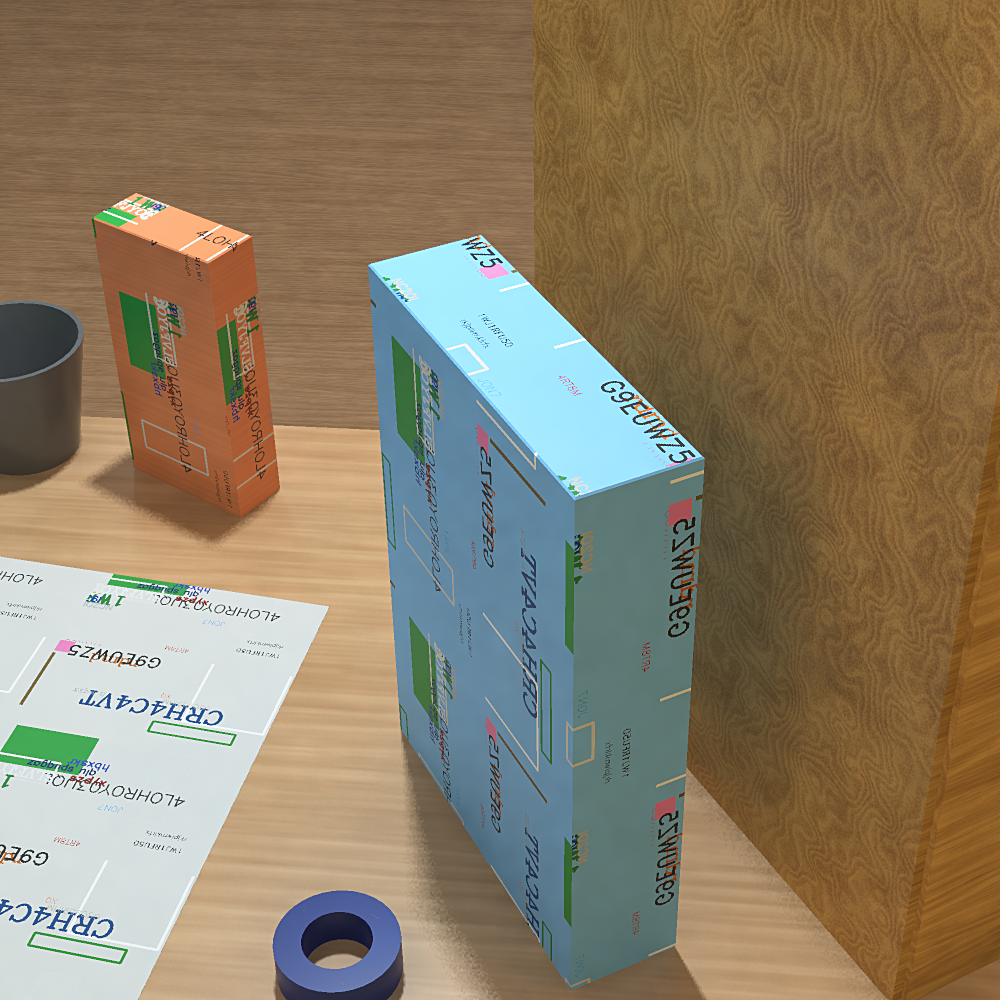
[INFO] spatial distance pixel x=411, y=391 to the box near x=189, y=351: 29.5 cm
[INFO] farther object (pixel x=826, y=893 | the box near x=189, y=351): The box near x=189, y=351
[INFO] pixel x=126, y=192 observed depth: 282.8 cm
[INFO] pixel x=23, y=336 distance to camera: 116.9 cm
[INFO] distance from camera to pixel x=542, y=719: 76.4 cm
